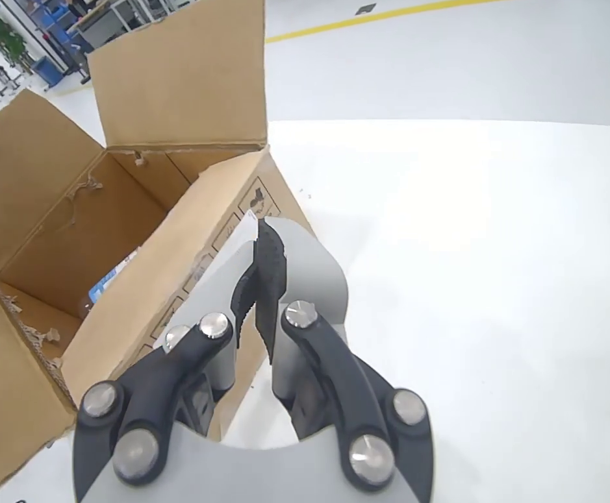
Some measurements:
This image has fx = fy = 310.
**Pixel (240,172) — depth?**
From the viewpoint of this photo, pixel (240,172) is 25.1 cm away.

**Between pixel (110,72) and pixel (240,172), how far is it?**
distance from pixel (240,172) to pixel (110,72) is roughly 26.0 cm

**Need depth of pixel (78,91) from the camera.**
Looking through the camera, pixel (78,91) is about 399.8 cm away.

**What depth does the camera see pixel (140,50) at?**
Pixel (140,50) lies at roughly 30.3 cm from the camera.

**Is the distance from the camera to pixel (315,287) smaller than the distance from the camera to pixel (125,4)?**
Yes

